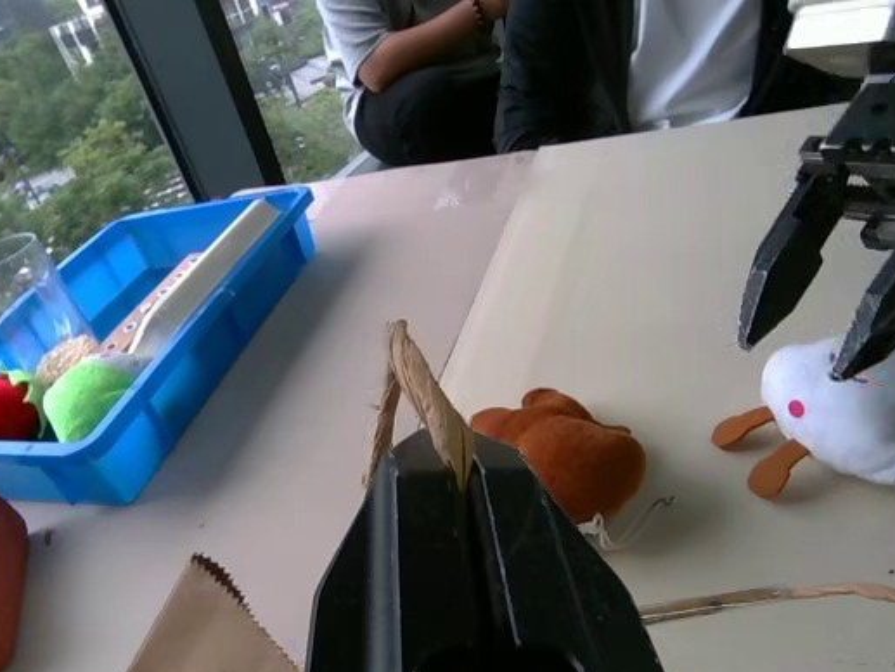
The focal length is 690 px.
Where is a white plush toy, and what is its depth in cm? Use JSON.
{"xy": [871, 425], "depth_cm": 26.5}
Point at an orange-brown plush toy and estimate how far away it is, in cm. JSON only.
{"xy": [591, 466], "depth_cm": 28.8}
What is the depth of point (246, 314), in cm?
52.8
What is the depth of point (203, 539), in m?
0.384
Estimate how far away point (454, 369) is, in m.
0.435
